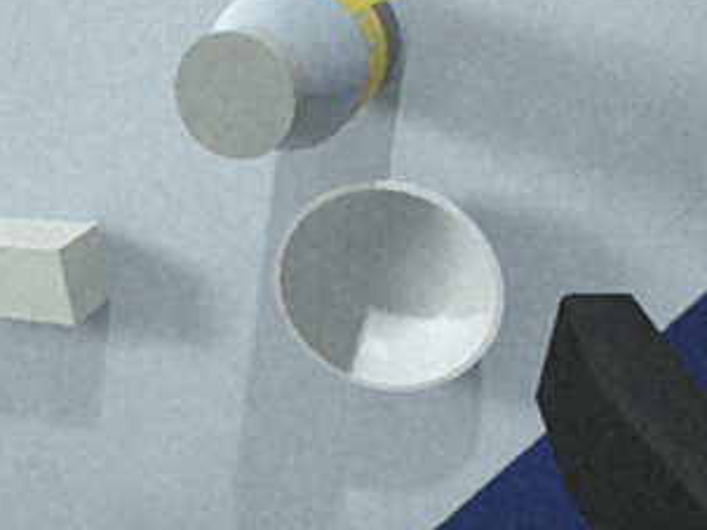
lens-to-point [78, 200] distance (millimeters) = 319
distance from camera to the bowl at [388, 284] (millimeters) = 295
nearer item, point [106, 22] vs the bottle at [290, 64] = bottle at [290, 64]
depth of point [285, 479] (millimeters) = 362
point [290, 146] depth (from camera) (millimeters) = 190
